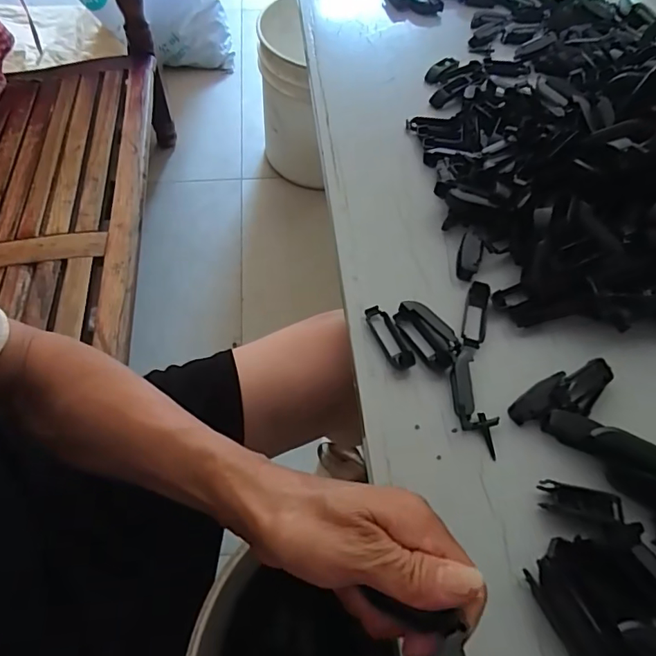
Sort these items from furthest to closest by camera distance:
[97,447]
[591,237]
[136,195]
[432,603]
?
[136,195] → [591,237] → [97,447] → [432,603]

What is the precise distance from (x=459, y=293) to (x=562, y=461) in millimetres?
141

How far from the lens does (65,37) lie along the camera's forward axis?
1.186 metres

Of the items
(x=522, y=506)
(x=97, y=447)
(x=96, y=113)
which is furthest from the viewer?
(x=96, y=113)

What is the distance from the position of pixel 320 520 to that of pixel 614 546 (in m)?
0.195

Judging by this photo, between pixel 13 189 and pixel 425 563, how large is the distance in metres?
0.858

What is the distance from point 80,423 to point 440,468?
23.6cm

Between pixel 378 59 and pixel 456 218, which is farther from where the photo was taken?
pixel 378 59

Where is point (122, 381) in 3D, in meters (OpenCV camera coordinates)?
(-0.131, 0.032, 0.316)

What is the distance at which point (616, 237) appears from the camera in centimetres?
38.3

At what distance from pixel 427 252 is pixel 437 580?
0.279 meters

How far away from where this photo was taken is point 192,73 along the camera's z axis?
1.413m

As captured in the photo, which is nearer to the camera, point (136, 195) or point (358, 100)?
point (358, 100)

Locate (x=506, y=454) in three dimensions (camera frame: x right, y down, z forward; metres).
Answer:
(0.120, 0.081, 0.366)

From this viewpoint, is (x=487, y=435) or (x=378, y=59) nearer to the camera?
(x=487, y=435)

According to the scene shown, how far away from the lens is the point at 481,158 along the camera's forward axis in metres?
0.452

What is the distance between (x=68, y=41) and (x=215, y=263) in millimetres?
786

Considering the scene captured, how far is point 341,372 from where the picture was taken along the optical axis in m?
0.495

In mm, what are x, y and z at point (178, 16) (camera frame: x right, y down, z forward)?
(-414, -862, 1223)

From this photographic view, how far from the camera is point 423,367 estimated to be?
0.389m

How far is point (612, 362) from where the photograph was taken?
0.397 meters

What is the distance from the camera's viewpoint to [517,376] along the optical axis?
389 mm

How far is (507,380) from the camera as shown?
38.8cm
